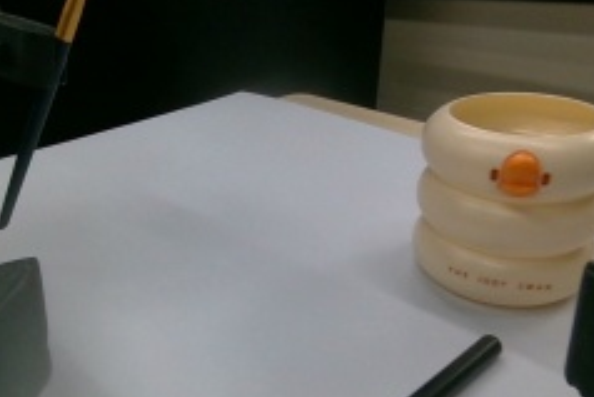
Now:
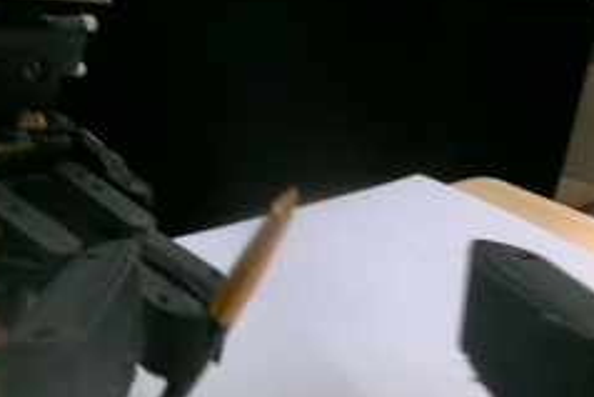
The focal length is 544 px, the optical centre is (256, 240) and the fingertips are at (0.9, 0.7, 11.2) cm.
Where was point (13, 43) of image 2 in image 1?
out of view
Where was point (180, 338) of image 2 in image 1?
[42, 47]
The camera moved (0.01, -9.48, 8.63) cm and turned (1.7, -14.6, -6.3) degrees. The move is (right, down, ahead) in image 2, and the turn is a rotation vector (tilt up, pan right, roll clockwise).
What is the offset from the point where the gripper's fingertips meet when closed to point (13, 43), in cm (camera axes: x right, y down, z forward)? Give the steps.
In image 1: out of view, so can't triangulate
Depth by eye ≈ 17.2 cm
Right of the camera = (x − centre x) × depth ÷ focal length = (13 − 256) × 17.2 ÷ 544 = -7.7 cm
Down from the camera = (y − centre y) × depth ÷ focal length = (43 − 240) × 17.2 ÷ 544 = -6.2 cm
From the fingertips = (right, down, depth) − fingertips = (-7.7, -6.2, 17.2) − (0.9, 0.7, 11.2) = (-8.6, -6.9, 6.0) cm
Would closing now pinch that exact spot? no
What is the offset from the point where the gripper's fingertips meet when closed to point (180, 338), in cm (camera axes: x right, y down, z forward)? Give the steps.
In image 1: (42, 47)
Lens distortion: small
Without the rotation = (42, 47) rotated by (-1.7, 14.6, 6.3) degrees = (211, 62)
Shift in y = 62 − 338 = -276 px
Pixels from centre = 62 − 240 = -178 px
Depth = (focal length × move down − pixels from centre × move ahead) ÷ shift = (544 × (-9.48) − (-178) × 8.63) ÷ (-276) = (-5157.12 − (-1536.14)) ÷ (-276) = -3620.98 ÷ (-276) = 13.1 cm
Right of the camera = (x − centre x) × depth ÷ focal length = (180 − 256) × 13.1 ÷ 544 = -1.8 cm
Down from the camera = (y − centre y) × depth ÷ focal length = (338 − 240) × 13.1 ÷ 544 = 2.4 cm
From the fingertips = (right, down, depth) − fingertips = (-1.8, 2.4, 13.1) − (0.9, 0.7, 11.2) = (-2.7, 1.7, 1.9) cm
Would closing now pinch that exact spot? no
